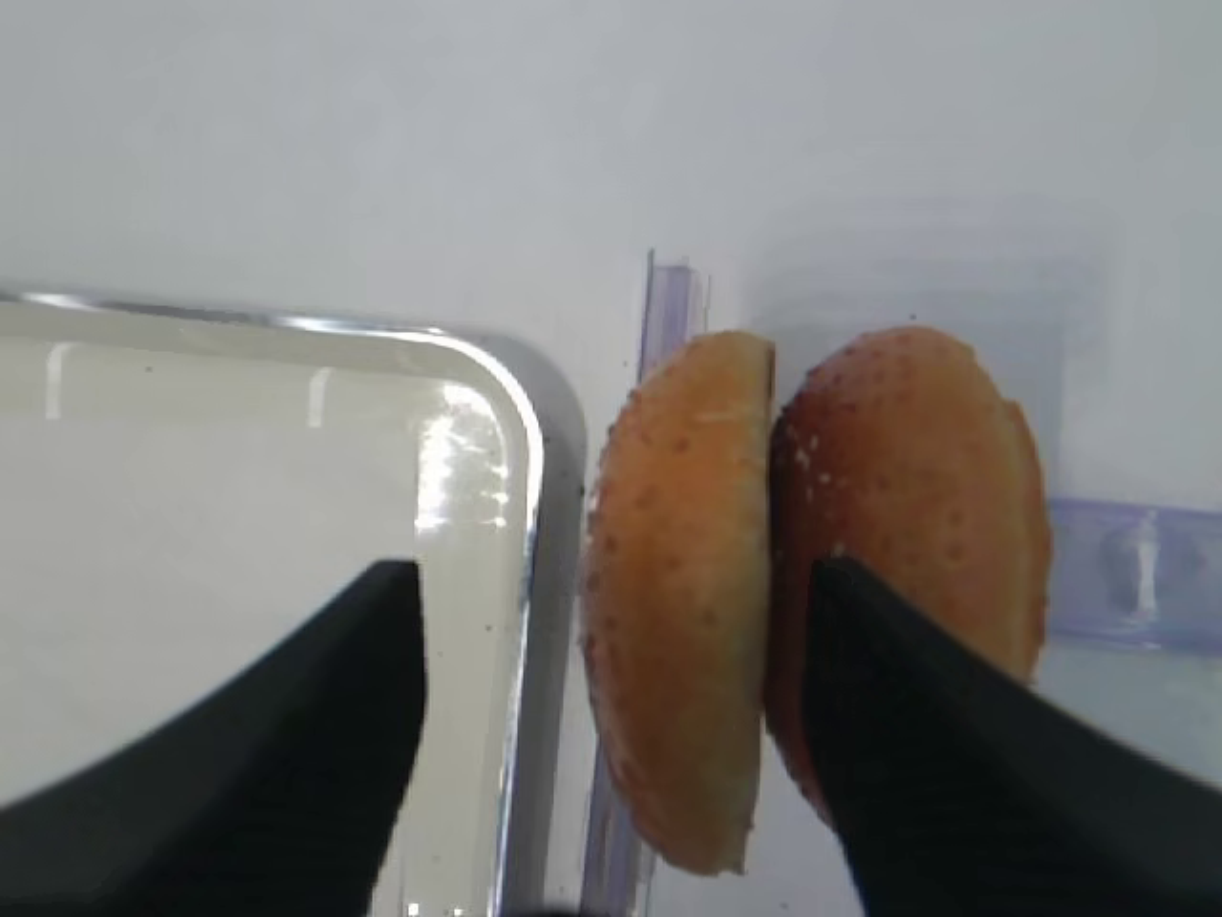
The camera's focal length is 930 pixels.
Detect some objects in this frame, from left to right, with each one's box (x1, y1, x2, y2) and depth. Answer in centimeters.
1. white metal tray: [0, 292, 542, 917]; 24.5 cm
2. clear plastic strip: [580, 252, 708, 917]; 23.8 cm
3. clear plastic strip: [1048, 499, 1222, 655]; 22.7 cm

